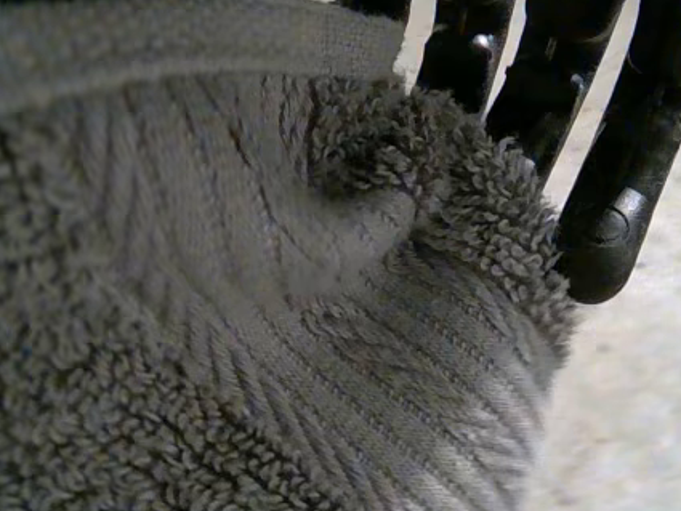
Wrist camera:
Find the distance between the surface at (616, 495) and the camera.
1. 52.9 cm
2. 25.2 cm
1. 52.9 cm
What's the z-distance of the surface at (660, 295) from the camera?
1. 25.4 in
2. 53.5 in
1. 25.4 in
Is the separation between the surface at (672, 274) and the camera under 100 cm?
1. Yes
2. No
1. Yes
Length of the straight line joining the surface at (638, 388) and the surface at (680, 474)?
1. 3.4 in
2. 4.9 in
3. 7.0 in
1. 3.4 in
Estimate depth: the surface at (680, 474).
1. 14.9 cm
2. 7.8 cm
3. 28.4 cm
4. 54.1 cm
4. 54.1 cm
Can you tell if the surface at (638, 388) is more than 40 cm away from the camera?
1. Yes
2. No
1. Yes
